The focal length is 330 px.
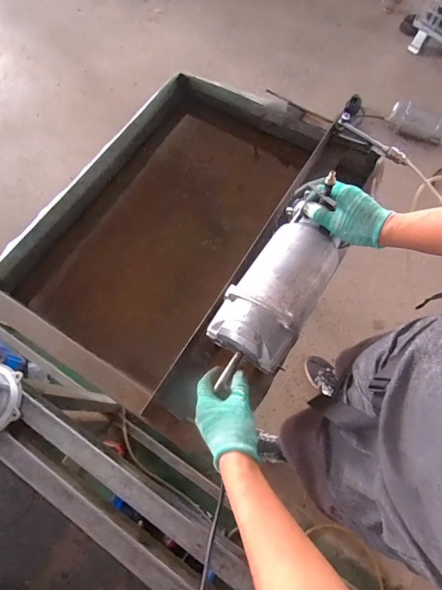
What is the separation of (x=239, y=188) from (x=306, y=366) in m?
0.79

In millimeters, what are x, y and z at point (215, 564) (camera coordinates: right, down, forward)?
(-8, 404, 474)

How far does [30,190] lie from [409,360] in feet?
7.11

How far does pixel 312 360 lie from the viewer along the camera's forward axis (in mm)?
1322

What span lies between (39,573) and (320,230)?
0.68 meters

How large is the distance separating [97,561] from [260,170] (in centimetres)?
92.5

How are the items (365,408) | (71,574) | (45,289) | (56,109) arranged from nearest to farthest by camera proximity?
1. (365,408)
2. (71,574)
3. (45,289)
4. (56,109)

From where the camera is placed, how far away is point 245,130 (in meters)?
0.91

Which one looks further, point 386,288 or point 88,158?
point 88,158

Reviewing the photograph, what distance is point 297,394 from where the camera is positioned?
4.349ft

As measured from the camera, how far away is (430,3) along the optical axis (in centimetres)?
196.4

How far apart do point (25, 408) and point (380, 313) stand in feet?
4.48

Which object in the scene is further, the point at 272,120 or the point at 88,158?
the point at 88,158

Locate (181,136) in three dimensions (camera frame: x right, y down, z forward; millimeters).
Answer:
(-107, -429, 902)

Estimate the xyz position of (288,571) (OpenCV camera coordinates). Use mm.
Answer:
(64, 260, 297)

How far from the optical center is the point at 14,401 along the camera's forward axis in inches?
21.91

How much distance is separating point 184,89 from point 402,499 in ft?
3.21

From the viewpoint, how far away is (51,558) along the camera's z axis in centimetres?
47.2

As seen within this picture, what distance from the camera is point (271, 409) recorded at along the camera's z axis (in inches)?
51.41

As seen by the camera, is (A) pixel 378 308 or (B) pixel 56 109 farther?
(B) pixel 56 109

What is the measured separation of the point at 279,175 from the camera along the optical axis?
0.93 meters

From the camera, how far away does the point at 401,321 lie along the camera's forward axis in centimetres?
140.9

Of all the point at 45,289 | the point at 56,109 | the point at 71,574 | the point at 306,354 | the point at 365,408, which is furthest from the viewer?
the point at 56,109
